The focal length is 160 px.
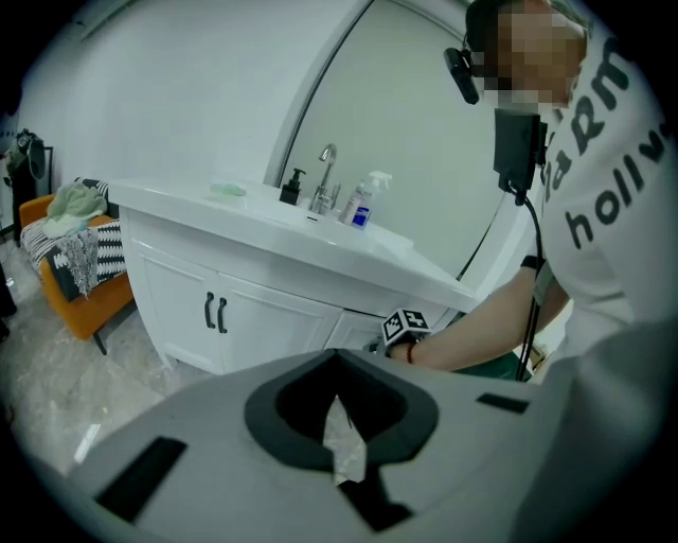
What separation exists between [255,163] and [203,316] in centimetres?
64.5

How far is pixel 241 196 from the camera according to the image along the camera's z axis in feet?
1.68

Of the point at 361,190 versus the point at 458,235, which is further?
the point at 458,235

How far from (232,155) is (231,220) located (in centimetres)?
63.3

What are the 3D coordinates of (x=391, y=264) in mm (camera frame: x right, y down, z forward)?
(95, -13, 274)

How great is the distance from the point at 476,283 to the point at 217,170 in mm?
1864

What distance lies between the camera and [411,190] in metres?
0.87

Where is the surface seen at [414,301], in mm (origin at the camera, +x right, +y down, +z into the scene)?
(190, 73, 368)

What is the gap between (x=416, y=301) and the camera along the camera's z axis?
0.37 m

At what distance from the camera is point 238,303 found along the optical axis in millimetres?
334

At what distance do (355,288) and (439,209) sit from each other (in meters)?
1.01

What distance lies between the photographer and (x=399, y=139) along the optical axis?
0.72m

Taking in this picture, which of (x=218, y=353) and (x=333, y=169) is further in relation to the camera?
(x=333, y=169)

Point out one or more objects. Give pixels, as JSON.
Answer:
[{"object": "orange chair", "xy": [85, 301]}]

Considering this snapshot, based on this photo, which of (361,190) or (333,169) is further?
(333,169)

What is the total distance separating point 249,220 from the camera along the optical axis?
0.22 metres

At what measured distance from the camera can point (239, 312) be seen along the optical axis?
1.133 ft

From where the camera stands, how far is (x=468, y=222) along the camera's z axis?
100.1 cm
